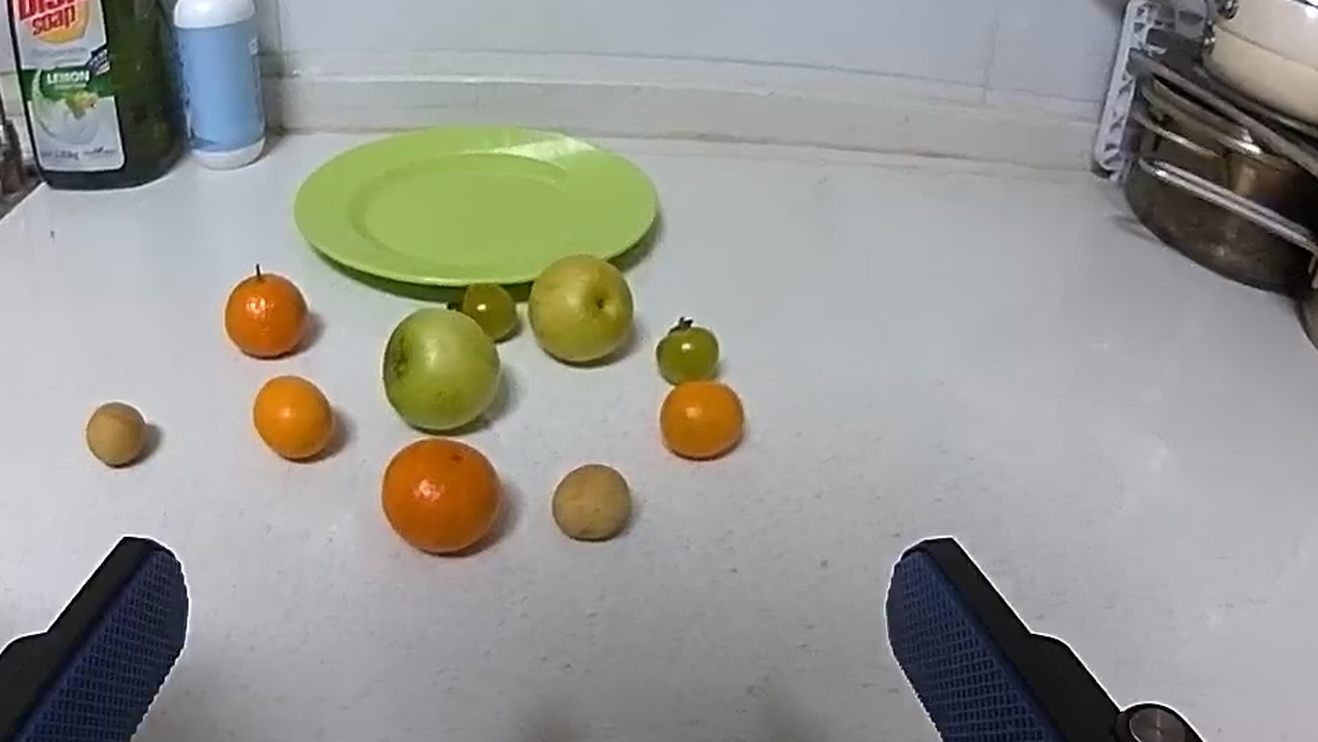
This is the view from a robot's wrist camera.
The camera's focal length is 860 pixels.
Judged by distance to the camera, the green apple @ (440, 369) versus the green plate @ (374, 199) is closer.
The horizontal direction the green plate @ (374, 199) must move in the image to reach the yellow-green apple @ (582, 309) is right.
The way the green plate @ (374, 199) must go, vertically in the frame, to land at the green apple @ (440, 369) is down.
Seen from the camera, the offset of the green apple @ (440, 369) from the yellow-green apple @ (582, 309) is 5.9 centimetres to the left, 2.3 centimetres down and 4.4 centimetres back.
